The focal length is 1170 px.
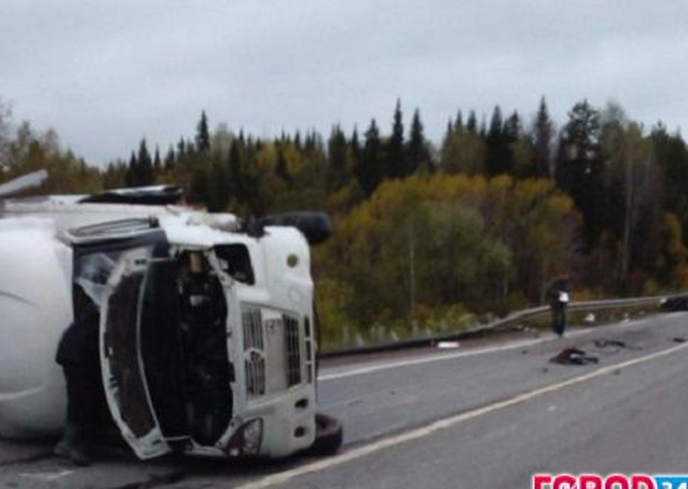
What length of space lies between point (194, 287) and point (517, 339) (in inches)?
814

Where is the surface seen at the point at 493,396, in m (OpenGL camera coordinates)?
(1.74, -1.77, -13.71)

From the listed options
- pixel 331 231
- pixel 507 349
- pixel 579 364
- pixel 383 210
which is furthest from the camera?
pixel 383 210

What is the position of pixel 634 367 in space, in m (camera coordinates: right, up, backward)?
(4.47, -1.89, -18.27)

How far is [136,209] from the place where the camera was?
8856 millimetres

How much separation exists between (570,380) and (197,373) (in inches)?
352

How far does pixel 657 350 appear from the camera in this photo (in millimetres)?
22365

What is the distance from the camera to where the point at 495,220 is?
7663 cm

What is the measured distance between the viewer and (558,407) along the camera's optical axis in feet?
42.0

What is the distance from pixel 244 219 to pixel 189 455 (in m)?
2.10

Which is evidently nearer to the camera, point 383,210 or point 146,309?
point 146,309

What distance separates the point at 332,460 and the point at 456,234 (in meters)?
48.8

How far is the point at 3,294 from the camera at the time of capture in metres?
8.47

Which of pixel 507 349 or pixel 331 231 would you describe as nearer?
pixel 331 231

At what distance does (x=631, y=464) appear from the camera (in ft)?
29.8

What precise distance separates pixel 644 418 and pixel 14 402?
6.41 meters

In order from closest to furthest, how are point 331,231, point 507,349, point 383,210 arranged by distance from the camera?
1. point 331,231
2. point 507,349
3. point 383,210

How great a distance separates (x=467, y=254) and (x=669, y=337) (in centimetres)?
3028

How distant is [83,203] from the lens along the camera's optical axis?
30.1ft

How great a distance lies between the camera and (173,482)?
25.4 feet

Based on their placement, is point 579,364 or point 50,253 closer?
point 50,253

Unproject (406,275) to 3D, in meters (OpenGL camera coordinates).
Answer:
(2.79, -1.38, -52.38)

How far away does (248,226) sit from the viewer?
28.3 ft
